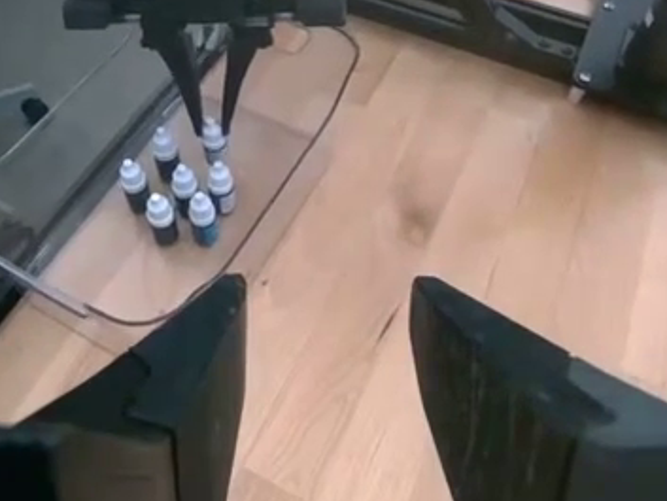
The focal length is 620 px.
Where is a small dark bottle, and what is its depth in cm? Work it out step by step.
Position in the image: (161, 216)
Opposite edges: (151, 193), (171, 243)
Span in the image = √((171 - 151)² + (243 - 193)²) = 54 px
True span ≈ 3.9 cm
Depth = focal length · true span / span in the image = 620 · 3.9 / 54 = 44.8 cm
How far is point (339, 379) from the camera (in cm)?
38.9
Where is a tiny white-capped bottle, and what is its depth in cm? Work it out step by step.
Position in the image: (220, 182)
Opposite edges: (214, 161), (228, 214)
Span in the image = √((228 - 214)² + (214 - 161)²) = 55 px
True span ≈ 4.1 cm
Depth = focal length · true span / span in the image = 620 · 4.1 / 55 = 46.2 cm
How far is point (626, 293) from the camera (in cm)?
42.2
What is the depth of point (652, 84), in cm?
50.3
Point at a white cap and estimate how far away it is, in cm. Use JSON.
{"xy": [203, 214], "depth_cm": 42.2}
